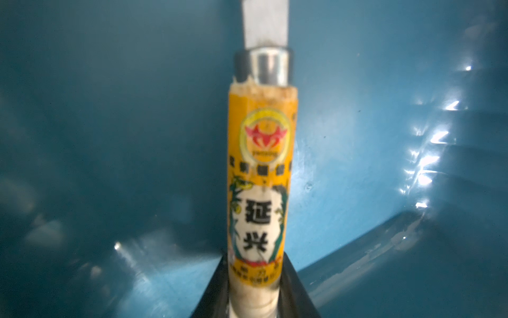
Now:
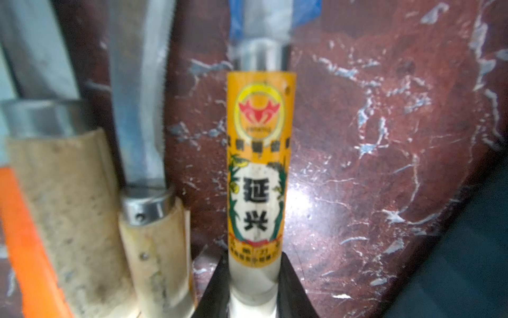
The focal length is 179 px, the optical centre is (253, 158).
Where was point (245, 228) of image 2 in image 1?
moved
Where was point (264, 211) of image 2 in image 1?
moved
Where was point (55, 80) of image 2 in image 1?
out of view
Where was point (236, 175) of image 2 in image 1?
moved
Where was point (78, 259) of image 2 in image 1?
out of view
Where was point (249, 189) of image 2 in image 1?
moved
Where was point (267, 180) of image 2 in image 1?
moved
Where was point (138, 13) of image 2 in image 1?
out of view
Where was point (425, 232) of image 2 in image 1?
out of view
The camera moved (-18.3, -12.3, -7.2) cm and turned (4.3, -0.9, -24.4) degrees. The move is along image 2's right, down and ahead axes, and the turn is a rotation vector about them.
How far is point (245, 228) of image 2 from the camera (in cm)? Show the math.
In image 1: it moved, so can't triangulate
Depth ≈ 6.1 cm
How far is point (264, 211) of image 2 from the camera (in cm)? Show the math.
In image 1: it moved, so can't triangulate
Depth ≈ 5.8 cm
